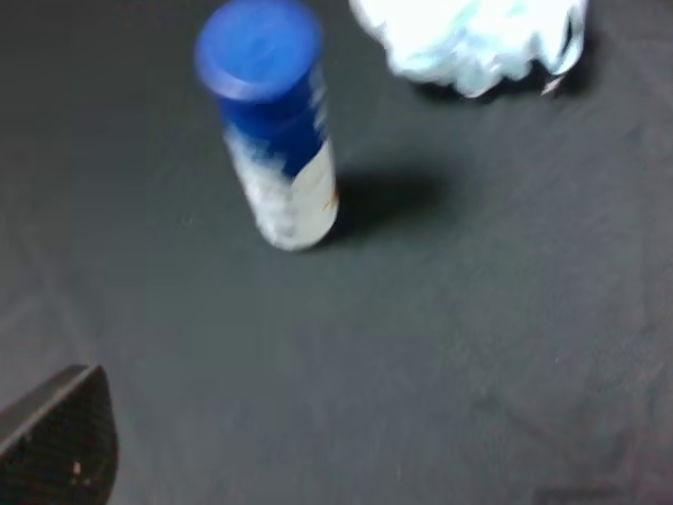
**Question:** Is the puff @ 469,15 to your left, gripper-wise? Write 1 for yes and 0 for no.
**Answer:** 0

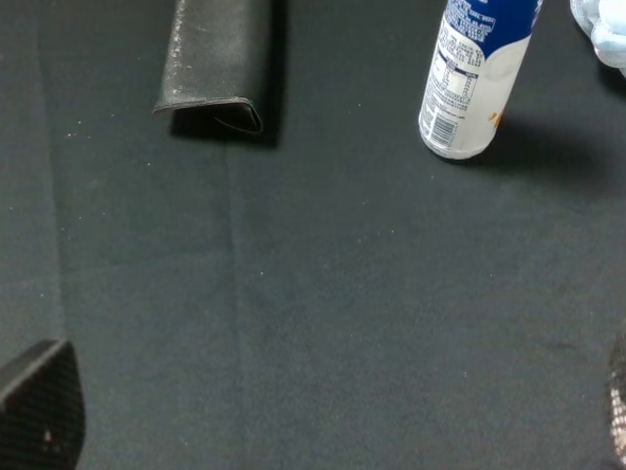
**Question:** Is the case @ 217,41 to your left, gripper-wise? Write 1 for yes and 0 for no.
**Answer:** 1

